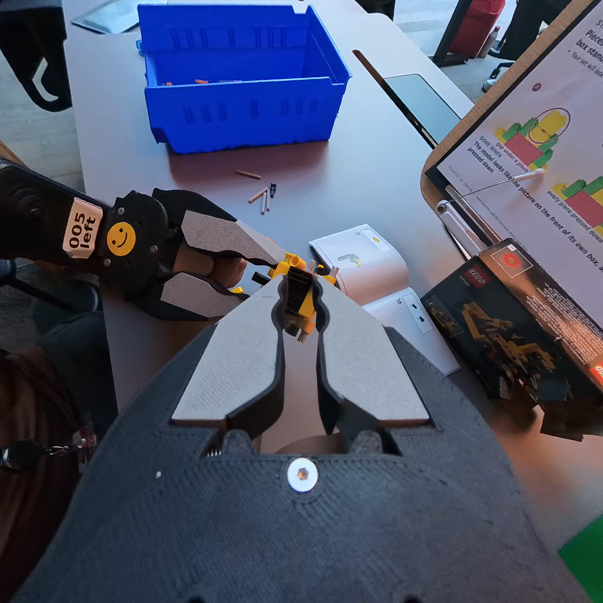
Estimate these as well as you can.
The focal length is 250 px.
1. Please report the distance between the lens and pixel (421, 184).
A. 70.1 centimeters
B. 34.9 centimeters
B
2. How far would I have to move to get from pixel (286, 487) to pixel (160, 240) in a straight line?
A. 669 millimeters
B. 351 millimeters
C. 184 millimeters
C
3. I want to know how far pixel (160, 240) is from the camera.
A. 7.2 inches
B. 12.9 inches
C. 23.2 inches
A
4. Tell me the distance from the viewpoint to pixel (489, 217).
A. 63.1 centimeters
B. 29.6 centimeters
B
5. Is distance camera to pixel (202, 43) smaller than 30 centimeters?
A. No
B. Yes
A
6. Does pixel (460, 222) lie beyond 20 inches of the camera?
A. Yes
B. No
B
